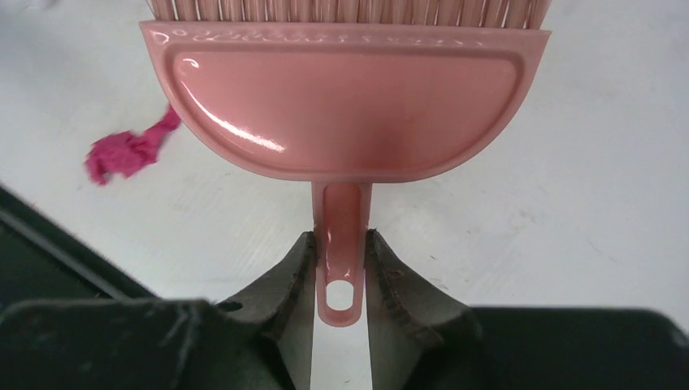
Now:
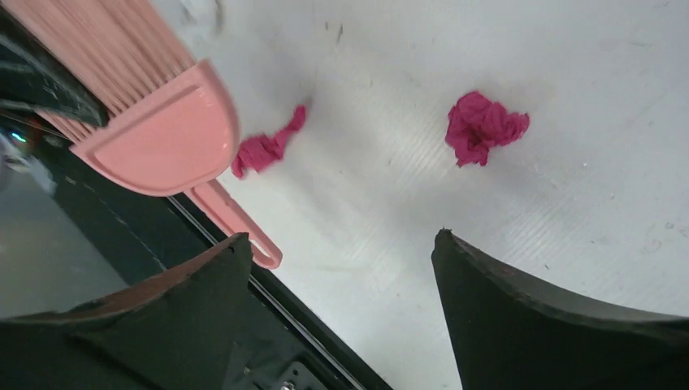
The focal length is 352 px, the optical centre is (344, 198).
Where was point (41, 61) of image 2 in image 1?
moved
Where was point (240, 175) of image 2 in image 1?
[100, 180]
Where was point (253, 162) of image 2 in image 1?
[117, 165]
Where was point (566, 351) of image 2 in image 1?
on the gripper
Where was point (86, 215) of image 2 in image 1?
out of view
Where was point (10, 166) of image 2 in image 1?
out of view
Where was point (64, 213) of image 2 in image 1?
out of view
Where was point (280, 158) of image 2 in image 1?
[154, 159]
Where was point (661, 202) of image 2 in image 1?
[517, 195]
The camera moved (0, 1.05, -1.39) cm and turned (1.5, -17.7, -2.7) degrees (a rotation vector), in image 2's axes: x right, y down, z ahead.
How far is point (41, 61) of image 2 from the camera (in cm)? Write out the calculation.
In image 1: it moved, so can't triangulate
Depth by eye ≈ 16.4 cm
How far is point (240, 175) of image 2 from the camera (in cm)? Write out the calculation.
In image 1: (100, 180)
Lens distortion: small
Corrected for the turn = (100, 180) rotated by (-1.5, 17.7, 2.7) degrees = (237, 184)
Shift in y = 184 - 175 = 9 px, too small to triangulate
Depth by eye ≈ 36.2 cm
